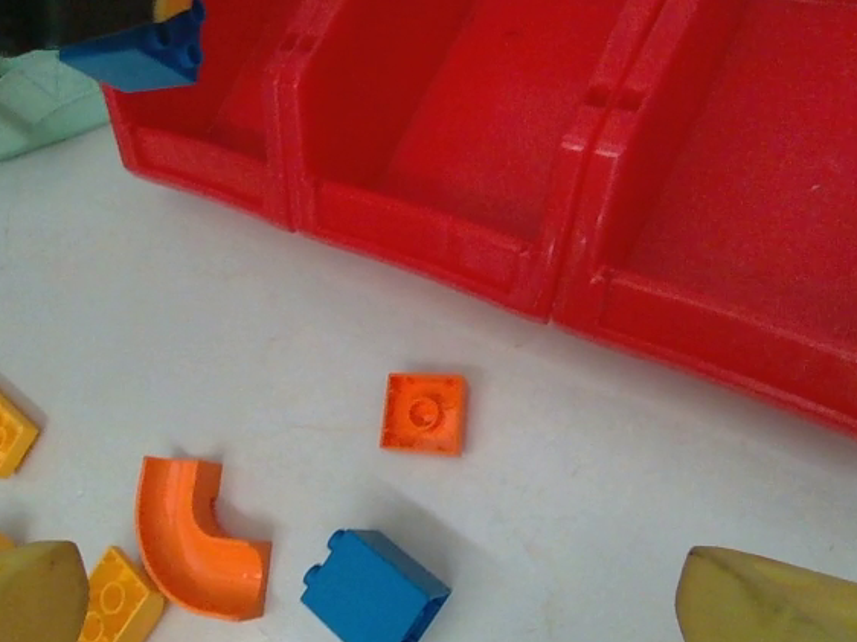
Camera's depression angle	64°
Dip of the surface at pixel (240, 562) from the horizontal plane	26°
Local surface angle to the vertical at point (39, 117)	8°
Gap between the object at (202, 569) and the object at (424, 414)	0.065 m
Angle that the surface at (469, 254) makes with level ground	41°
